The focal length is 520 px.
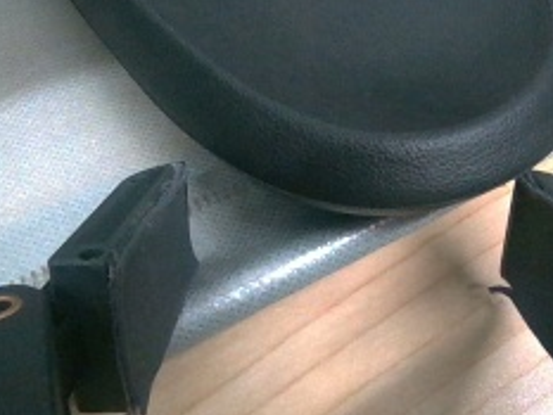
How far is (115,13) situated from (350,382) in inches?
3.40

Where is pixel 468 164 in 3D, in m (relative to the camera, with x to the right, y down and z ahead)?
(0.033, -0.007, 0.085)

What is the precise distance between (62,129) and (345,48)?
74 millimetres

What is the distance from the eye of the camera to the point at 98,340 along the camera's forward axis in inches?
2.65

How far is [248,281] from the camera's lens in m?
0.104

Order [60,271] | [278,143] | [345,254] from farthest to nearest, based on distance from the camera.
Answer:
[345,254] > [278,143] > [60,271]

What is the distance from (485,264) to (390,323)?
0.025 m

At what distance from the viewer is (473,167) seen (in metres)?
0.086

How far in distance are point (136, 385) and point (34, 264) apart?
0.170ft

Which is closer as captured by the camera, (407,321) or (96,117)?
(407,321)

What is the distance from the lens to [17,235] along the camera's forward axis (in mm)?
114

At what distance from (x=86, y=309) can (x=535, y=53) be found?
87 mm

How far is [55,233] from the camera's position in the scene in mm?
114

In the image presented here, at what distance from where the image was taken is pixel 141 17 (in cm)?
9.8

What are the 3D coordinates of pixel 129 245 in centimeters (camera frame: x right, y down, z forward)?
(-1.9, 0.5, 6.9)

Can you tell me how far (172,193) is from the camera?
0.271ft

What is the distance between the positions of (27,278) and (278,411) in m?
0.058

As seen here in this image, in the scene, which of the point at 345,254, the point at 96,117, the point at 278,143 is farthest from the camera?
the point at 96,117

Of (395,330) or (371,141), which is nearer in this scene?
(371,141)

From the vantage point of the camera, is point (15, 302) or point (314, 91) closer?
point (15, 302)

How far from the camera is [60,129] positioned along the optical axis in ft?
0.419

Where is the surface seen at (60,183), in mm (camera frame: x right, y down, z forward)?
(-50, -6, 120)

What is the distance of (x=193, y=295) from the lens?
10.3 cm
